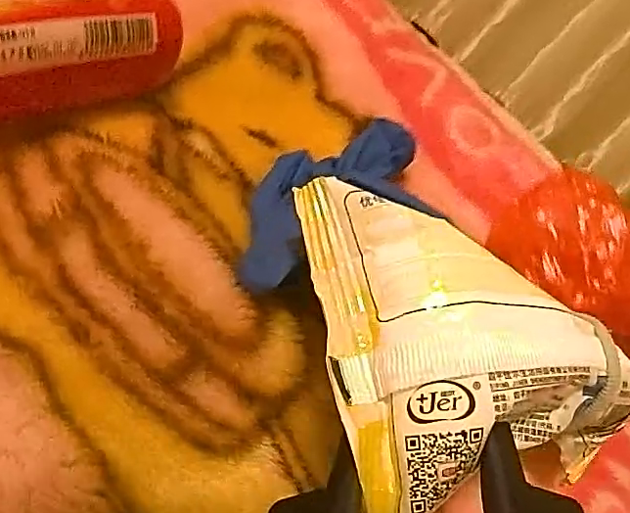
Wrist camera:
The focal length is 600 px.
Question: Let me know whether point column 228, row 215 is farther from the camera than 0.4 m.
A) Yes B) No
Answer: B) No

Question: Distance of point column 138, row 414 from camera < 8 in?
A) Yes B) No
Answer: A) Yes

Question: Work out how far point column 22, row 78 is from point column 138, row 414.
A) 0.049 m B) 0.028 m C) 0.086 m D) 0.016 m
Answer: C) 0.086 m

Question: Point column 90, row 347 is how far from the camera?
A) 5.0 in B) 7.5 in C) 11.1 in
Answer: A) 5.0 in

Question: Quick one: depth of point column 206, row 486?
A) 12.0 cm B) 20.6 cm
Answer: A) 12.0 cm

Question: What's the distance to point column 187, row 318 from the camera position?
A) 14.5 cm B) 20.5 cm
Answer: A) 14.5 cm

